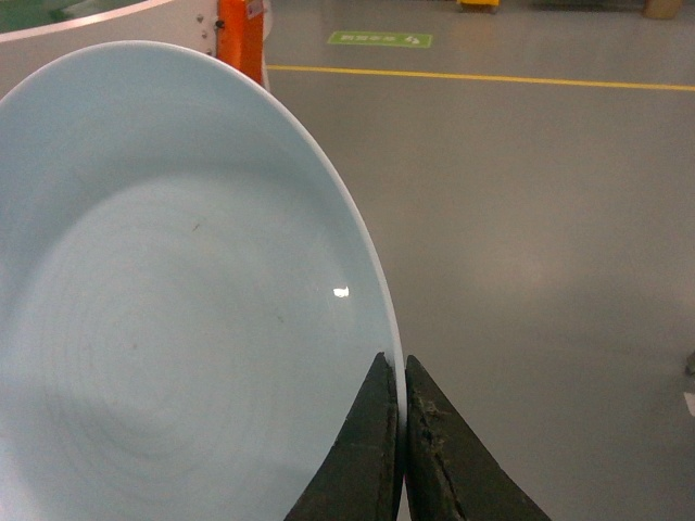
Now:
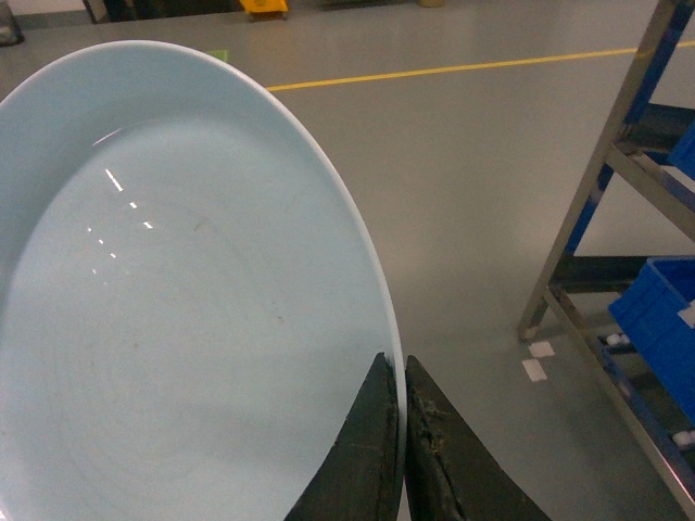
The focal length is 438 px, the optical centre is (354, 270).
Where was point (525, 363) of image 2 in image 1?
[686, 395]
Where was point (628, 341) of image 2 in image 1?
out of view
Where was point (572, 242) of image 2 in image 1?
out of view
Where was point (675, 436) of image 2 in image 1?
out of view
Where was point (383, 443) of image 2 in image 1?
on the gripper
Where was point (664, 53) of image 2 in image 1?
out of view
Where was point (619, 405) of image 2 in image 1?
out of view
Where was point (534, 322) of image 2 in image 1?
out of view
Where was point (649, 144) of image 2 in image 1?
out of view
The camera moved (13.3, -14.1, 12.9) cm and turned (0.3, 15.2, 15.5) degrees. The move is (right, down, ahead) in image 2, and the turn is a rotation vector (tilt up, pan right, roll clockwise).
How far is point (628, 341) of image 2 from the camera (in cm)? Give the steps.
Same point in image 1: out of view, so can't triangulate
Estimated depth: about 103.7 cm
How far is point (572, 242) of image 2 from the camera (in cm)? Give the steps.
Same point in image 1: out of view, so can't triangulate
Estimated depth: about 103.6 cm
